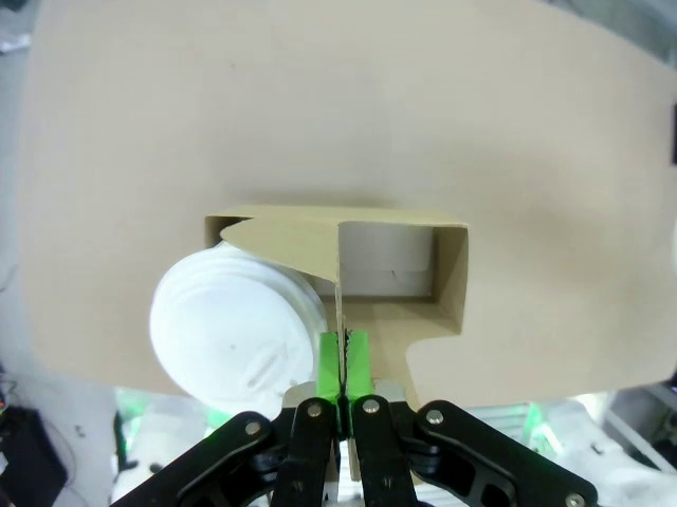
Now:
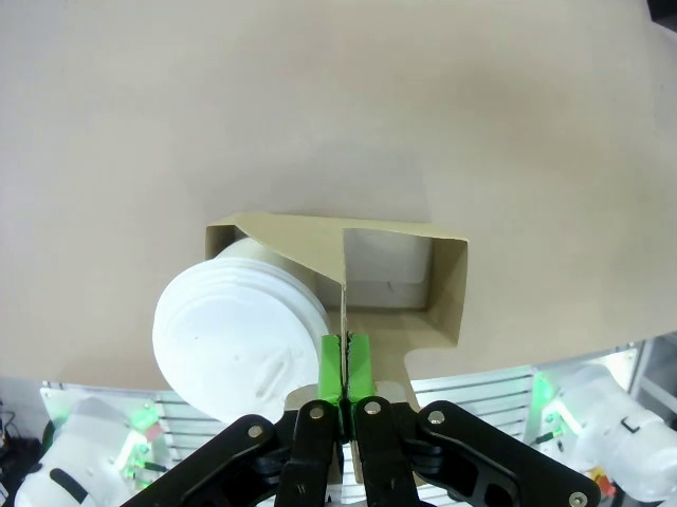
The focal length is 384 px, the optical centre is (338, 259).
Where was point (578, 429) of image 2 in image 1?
[558, 448]
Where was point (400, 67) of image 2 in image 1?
[499, 195]
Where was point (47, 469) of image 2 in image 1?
[144, 464]
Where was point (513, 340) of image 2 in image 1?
[530, 382]
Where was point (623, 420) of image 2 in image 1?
[593, 445]
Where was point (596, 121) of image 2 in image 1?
[613, 240]
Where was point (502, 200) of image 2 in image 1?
[542, 292]
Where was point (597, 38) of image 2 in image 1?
[629, 176]
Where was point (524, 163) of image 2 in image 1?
[561, 268]
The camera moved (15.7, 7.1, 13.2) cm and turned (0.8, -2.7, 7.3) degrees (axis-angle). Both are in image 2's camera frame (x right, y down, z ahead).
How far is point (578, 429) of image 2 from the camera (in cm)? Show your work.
Same point in image 1: (558, 448)
Lens distortion: too large to triangulate
Estimated depth ≈ 51.3 cm
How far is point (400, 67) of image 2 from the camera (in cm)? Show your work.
Same point in image 1: (499, 195)
Lens distortion: too large to triangulate
Estimated depth ≈ 31.1 cm
